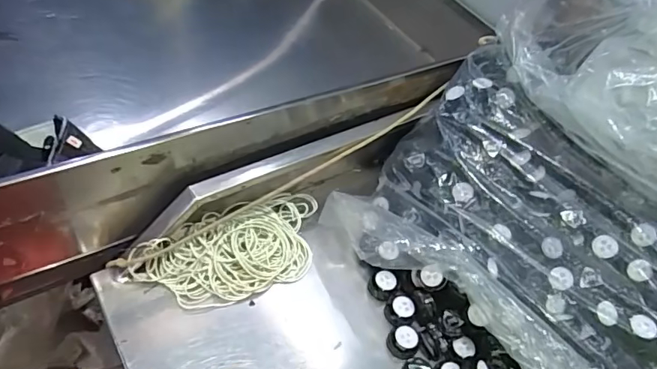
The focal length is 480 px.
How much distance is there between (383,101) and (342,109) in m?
0.052

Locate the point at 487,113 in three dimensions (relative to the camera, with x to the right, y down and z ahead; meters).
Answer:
(0.153, -0.068, 0.461)

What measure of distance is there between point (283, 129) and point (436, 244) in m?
0.178

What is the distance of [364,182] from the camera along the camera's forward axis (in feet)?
1.848

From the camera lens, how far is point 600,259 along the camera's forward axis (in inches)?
16.41

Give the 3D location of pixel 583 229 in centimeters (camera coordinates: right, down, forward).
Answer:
(22.7, 4.0, 42.5)

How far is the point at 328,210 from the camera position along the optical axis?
0.462 m

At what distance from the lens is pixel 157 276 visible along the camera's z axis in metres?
0.424

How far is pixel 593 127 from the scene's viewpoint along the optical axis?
1.325 feet

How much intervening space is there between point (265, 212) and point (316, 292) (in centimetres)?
27.9

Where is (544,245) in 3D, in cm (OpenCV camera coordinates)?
(19.4, 5.5, 43.0)

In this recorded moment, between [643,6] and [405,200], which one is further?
[405,200]

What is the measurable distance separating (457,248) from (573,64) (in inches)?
7.57

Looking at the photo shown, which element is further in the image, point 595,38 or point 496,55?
point 496,55

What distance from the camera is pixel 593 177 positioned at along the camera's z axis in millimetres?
441

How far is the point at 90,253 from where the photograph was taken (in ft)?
1.386

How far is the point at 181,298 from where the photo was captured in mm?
418

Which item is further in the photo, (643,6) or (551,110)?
(551,110)

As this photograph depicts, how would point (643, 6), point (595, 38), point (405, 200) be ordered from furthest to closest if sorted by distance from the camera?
point (405, 200) > point (595, 38) > point (643, 6)

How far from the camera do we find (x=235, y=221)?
45.6cm

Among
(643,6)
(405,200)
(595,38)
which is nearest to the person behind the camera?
(643,6)

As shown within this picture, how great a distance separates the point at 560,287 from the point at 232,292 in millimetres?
285

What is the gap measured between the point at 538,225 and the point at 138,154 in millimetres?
350
